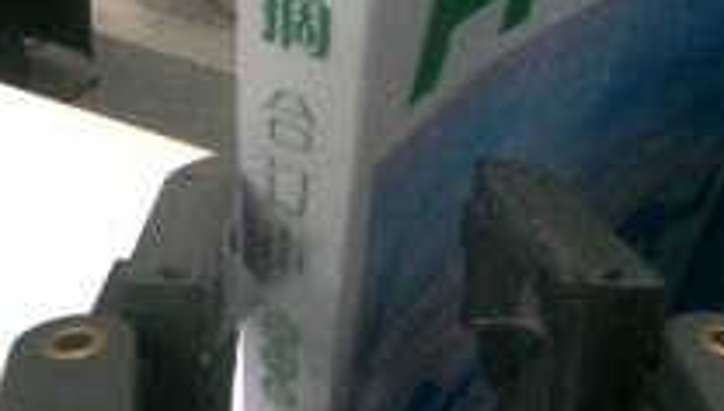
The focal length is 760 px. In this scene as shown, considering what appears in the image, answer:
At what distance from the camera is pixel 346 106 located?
82 mm

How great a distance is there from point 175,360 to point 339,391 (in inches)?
1.15

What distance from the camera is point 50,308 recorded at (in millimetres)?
316

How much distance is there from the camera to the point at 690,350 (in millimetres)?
70

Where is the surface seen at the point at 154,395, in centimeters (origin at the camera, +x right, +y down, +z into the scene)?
(-2.0, 1.8, 7.3)

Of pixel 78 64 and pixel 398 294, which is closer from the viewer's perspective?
pixel 398 294

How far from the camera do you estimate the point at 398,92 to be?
0.088 metres

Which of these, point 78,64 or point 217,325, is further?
point 78,64

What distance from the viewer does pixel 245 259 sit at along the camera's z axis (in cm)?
8.6

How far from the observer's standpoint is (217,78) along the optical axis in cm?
173.3

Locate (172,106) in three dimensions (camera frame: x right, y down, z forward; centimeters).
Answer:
(-41.8, -21.8, 161.9)

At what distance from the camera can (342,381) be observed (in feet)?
0.313

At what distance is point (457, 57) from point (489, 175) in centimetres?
1.6

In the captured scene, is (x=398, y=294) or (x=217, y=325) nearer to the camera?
(x=217, y=325)

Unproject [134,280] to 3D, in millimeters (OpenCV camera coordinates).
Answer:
(-22, 7, 71)

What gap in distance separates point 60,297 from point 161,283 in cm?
27.7

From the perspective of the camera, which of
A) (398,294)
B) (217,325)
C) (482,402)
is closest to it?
(217,325)

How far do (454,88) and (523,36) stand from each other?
0.022m

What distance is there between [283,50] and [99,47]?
1871mm

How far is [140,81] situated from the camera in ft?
5.556

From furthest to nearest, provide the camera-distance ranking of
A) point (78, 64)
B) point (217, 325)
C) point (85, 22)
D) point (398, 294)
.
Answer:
point (78, 64) → point (85, 22) → point (398, 294) → point (217, 325)

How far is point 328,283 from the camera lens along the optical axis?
0.083 m
